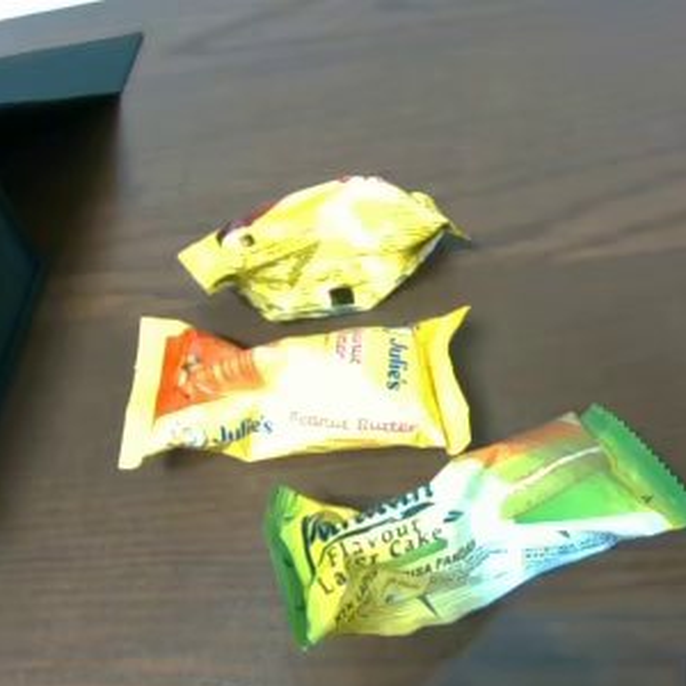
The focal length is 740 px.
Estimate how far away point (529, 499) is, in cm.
20.9
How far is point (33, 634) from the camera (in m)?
0.236
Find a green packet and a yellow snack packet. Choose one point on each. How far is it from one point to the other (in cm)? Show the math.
Green packet: pixel (540, 499), depth: about 20.9 cm
Yellow snack packet: pixel (337, 389), depth: about 25.3 cm
Difference across the image: about 6.5 cm
Depth difference = 25.3 - 20.9 = 4.4 cm
Total distance = sqrt(difference across the image^2 + depth difference^2) = sqrt(6.5^2 + 4.4^2) = 7.8 cm
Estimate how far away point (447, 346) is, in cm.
26.3
